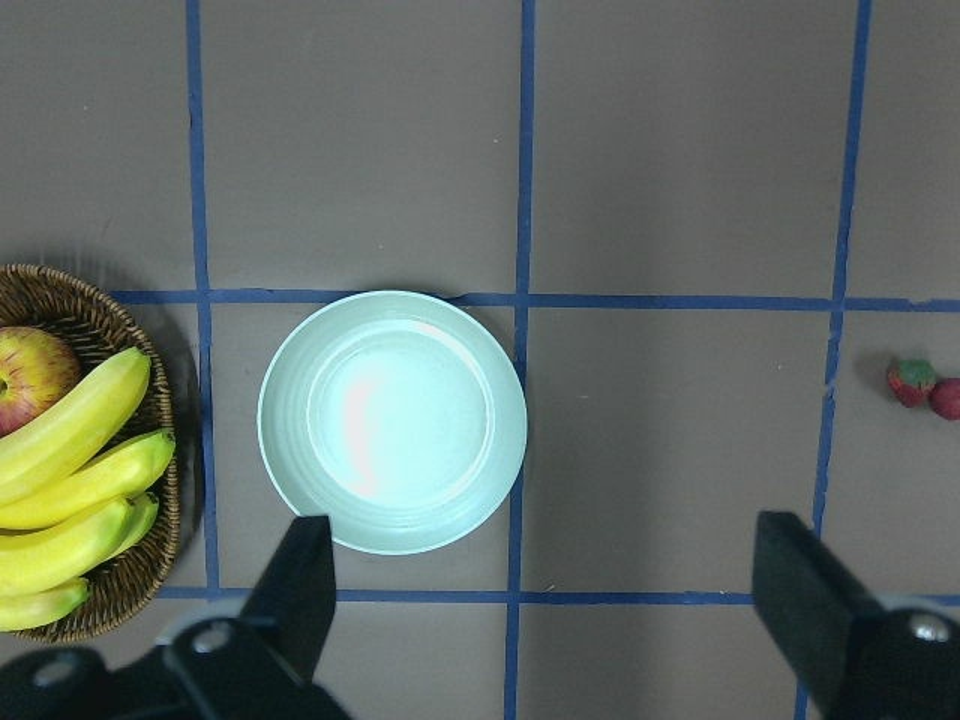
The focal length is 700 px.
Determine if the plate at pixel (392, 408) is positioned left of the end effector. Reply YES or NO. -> YES
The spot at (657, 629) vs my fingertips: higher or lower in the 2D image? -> lower
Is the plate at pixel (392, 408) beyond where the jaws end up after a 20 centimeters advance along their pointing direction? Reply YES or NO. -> YES
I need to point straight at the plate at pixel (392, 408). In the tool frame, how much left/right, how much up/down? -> left: 9.5 centimeters and down: 7.6 centimeters
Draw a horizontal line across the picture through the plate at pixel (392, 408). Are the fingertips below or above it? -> below
